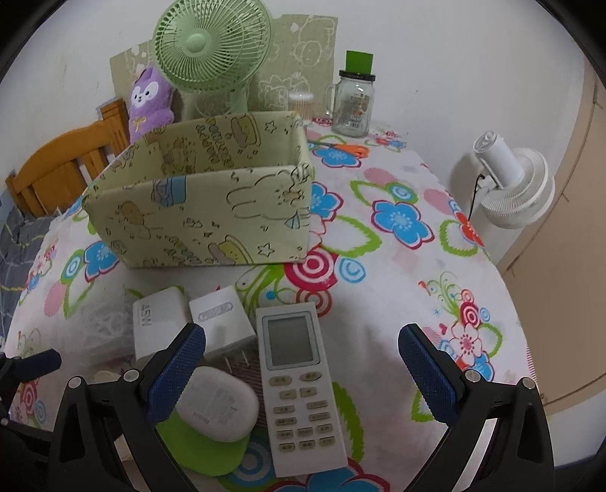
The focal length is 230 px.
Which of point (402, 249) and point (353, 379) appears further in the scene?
point (402, 249)

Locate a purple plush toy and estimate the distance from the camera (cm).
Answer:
(150,102), 35.2 cm

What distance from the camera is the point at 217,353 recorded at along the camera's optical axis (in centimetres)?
14.1

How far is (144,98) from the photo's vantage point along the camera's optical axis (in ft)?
1.124

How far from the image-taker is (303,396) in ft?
0.410

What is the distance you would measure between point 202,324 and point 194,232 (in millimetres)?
70

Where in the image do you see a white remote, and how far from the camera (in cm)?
[299,382], 13.1 cm

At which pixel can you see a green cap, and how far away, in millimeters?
[359,62], 303 millimeters

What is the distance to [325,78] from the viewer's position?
0.431 metres

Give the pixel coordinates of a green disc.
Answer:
(205, 450)

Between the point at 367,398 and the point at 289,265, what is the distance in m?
0.132

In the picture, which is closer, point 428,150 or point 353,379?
point 353,379

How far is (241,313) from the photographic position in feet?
0.508

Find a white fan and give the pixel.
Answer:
(511, 186)

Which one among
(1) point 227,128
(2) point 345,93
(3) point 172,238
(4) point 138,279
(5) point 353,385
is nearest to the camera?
(5) point 353,385

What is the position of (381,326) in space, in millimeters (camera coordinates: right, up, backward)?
(65, -55, -175)

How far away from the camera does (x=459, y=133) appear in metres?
0.513

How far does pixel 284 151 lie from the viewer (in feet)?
0.861

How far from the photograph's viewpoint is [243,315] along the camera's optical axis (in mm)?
154

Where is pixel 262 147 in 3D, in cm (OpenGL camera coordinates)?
(-4.7, 13.6, -25.8)

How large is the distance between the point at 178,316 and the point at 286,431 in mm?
105

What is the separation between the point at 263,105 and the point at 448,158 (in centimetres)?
57.5

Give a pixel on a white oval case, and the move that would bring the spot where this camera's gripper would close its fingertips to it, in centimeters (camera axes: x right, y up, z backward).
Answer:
(218,403), offset (-5.0, -4.8, 1.8)
